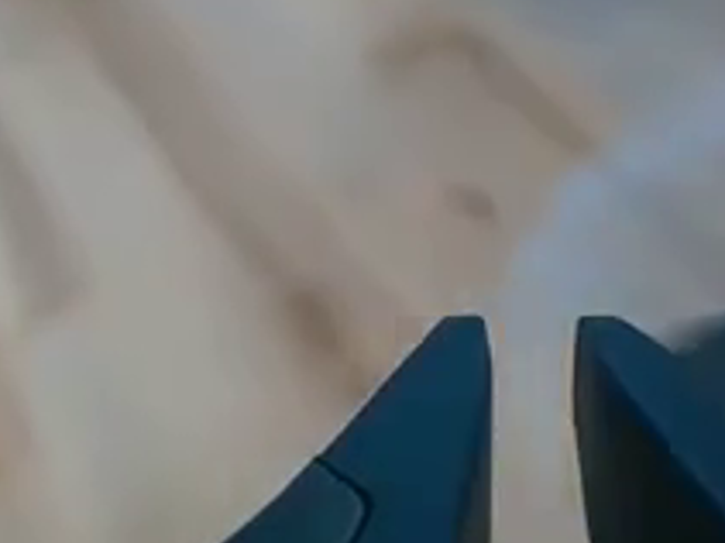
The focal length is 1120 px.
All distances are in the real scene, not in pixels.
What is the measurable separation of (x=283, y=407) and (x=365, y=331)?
3.7 cm

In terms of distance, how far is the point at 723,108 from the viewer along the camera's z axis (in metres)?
0.365

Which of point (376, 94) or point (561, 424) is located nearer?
point (561, 424)

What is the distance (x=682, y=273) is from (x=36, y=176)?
280mm

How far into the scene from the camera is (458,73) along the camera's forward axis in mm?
421

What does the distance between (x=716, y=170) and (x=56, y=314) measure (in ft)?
0.826

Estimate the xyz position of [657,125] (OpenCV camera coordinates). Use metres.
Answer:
(0.101, -0.050, 0.373)

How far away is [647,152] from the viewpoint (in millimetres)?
369

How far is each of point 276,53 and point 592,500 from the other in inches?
15.25

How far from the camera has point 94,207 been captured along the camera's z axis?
46.2cm

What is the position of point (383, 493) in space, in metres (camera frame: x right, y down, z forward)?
(0.001, 0.014, 0.071)

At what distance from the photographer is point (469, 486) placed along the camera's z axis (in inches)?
2.87

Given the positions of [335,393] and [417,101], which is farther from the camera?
[417,101]

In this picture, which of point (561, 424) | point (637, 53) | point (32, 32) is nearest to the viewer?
point (561, 424)

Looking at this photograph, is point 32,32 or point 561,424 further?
point 32,32

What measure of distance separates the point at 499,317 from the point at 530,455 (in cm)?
4.8

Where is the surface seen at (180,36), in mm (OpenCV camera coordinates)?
(-80, -104, 495)

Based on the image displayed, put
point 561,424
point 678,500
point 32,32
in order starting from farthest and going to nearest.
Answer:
point 32,32, point 561,424, point 678,500

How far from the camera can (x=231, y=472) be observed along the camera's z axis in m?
0.375

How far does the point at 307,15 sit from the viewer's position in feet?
1.547

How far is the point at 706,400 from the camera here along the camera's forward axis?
8.5 centimetres

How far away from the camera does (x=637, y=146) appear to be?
0.372 m

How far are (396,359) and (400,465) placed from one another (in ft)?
0.972
